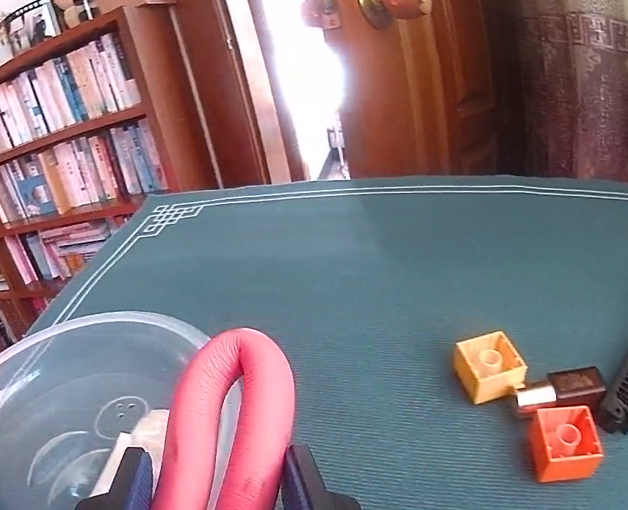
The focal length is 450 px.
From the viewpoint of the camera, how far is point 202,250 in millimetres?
427

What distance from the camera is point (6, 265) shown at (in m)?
1.317

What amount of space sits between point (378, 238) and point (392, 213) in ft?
0.171

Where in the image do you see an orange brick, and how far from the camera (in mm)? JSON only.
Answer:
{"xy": [567, 443], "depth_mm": 184}

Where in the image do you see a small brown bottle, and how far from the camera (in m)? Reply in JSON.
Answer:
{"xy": [565, 388], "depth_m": 0.207}

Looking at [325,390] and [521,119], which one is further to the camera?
[521,119]

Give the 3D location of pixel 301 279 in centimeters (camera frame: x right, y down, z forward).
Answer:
(-1.0, 2.0, 35.8)

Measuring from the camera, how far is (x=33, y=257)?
134.5 cm

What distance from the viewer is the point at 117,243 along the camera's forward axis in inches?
18.86

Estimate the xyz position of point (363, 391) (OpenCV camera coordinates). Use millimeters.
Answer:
(30, 75, 246)

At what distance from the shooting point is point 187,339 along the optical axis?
0.835ft

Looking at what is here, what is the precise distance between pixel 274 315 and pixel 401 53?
0.434m

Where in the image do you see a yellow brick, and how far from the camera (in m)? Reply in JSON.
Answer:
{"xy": [490, 367], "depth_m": 0.225}

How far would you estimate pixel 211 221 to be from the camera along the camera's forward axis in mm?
486

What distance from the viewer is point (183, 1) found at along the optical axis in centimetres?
104.1

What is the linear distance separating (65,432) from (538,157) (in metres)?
0.854

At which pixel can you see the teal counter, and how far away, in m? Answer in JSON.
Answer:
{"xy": [441, 266], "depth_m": 0.350}

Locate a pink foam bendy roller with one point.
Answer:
(220,478)

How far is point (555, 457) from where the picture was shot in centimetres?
17.8

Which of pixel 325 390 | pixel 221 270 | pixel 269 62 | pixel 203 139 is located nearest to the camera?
pixel 325 390

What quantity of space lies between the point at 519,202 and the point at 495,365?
10.67 inches

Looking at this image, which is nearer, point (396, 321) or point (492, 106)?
point (396, 321)
